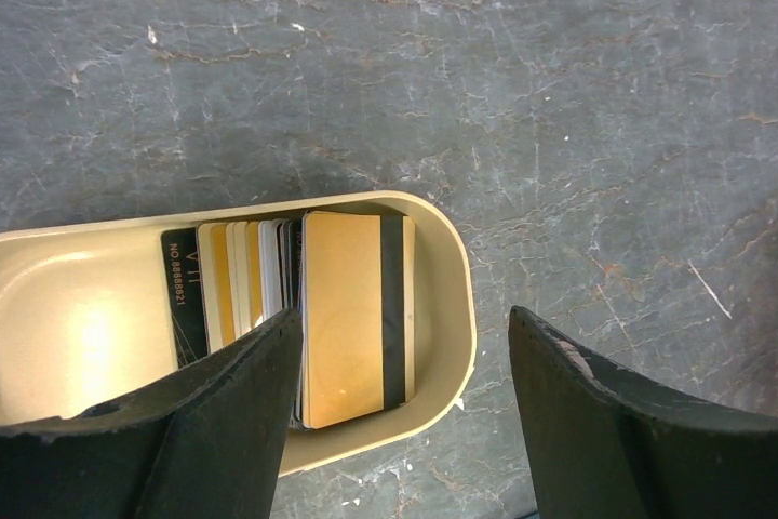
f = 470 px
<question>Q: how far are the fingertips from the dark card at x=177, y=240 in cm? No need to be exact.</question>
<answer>10 centimeters</answer>
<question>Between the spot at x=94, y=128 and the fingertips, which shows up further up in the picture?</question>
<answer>the spot at x=94, y=128</answer>
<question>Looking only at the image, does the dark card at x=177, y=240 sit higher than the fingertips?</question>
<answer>yes</answer>
